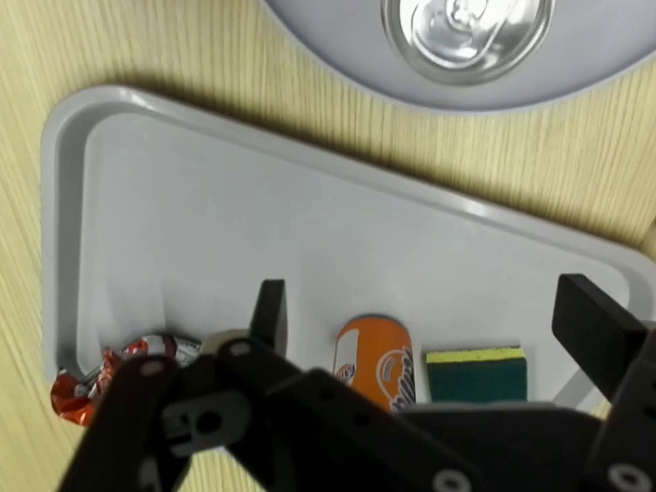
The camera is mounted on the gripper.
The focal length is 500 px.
Given point (105, 96) and the sponge near (476, 379), return the one farther from the camera. Reply in plain English. Looking at point (105, 96) and the sponge near (476, 379), the one further back is the sponge near (476, 379).
please estimate depth for the upright orange can near (372, 358)
Use inches. Reply in plain English. The upright orange can near (372, 358) lies at roughly 12.9 inches from the camera.
Point (56, 188) is how far from the camera (inches)? Reply in plain English. Point (56, 188) sits 12.0 inches from the camera.
Tell me the distance from the camera to point (480, 164). Use inches. Reply in plain English. The z-distance from the camera to point (480, 164) is 11.7 inches.
distance from camera to point (147, 39) (inches)? Reply in plain English. Measured from the camera, point (147, 39) is 11.1 inches away.
